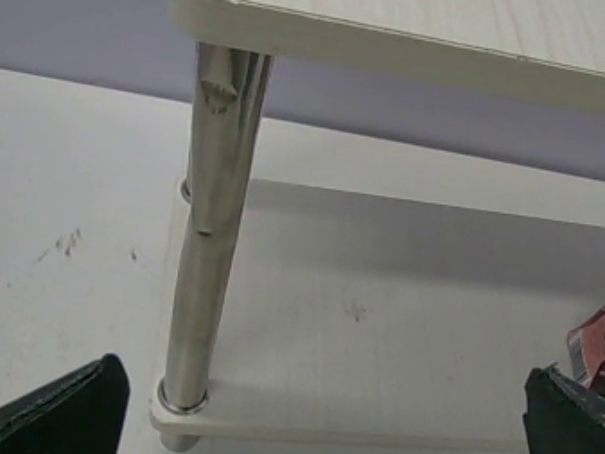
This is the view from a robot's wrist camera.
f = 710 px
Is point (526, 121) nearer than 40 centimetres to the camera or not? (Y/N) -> N.
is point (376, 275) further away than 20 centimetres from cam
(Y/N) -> Y.
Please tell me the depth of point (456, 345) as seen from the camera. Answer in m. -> It's 0.479 metres away.
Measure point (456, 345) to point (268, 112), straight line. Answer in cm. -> Estimated: 30.3 centimetres.
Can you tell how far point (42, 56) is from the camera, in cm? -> It's about 63.4 centimetres away.
